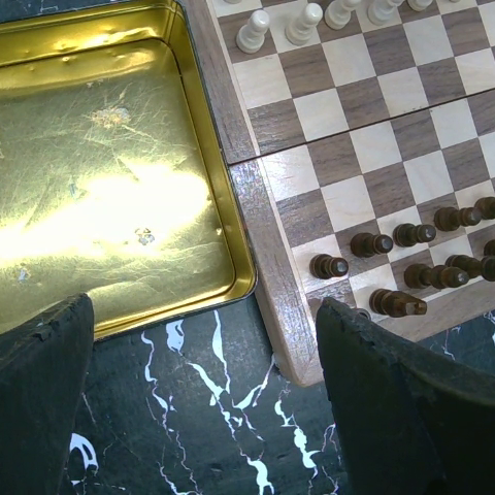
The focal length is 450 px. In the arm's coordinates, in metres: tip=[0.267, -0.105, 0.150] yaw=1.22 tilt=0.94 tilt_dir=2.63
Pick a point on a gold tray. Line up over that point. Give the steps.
Gold tray: pixel (50, 186)
Spot straight below the gripper: (162, 290)
Error right in the image: about -0.068 m
Error up in the image: about 0.064 m
Image right, in the arm's axes = (cos(yaw), sin(yaw)) = (cos(1.22), sin(1.22)) = (0.344, 0.939)
Image up, in the arm's axes = (-sin(yaw), cos(yaw)) = (-0.939, 0.344)
Move = error right * image right + error up * image up = -0.068 * (0.344, 0.939) + 0.064 * (-0.939, 0.344) = (-0.083, -0.042) m
Target = tip + move = (0.267, -0.105) + (-0.083, -0.042) = (0.184, -0.147) m
Length of the move = sqrt((-0.083)^2 + (-0.042)^2) = 0.093 m
Lined up before the move (within 0.02 m)? 0.093 >= 0.02, so no
